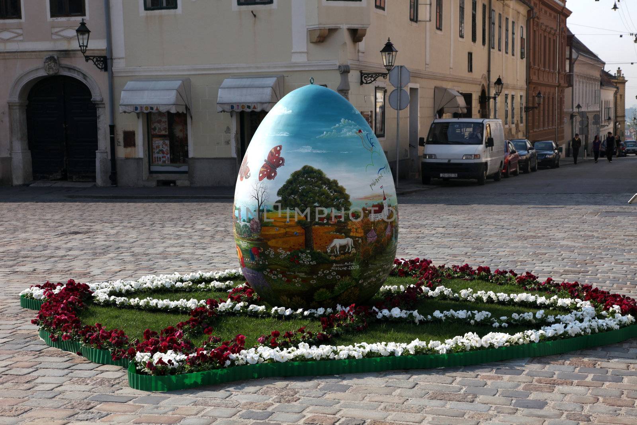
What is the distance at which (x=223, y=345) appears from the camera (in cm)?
588

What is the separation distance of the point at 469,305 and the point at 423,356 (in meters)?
1.90

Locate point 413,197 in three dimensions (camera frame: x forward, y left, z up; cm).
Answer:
(2148, -248, 39)

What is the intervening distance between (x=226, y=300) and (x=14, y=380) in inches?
89.8

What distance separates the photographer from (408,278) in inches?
352

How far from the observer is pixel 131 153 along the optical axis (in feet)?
82.7

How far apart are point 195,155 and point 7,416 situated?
2020 cm

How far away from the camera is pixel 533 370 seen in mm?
5852

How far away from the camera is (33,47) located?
25297 mm

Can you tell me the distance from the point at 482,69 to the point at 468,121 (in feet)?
50.4

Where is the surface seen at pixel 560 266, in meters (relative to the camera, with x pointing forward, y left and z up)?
(10.15, -3.00, -0.67)

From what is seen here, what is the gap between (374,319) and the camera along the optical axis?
23.1 ft

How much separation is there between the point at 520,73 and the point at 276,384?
4982cm

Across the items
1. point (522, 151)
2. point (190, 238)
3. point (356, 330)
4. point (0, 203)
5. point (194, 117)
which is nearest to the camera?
point (356, 330)

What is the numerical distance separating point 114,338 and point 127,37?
2035 cm

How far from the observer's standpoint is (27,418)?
16.3 feet

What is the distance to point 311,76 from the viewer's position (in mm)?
23594

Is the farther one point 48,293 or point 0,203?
point 0,203

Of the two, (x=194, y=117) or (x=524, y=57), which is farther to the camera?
(x=524, y=57)

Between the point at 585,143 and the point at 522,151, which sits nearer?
the point at 522,151

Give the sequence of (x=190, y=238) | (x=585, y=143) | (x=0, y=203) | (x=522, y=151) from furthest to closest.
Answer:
1. (x=585, y=143)
2. (x=522, y=151)
3. (x=0, y=203)
4. (x=190, y=238)

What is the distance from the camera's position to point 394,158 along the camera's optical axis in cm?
2780

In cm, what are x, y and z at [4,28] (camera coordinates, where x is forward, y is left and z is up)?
(2541, 974, 571)
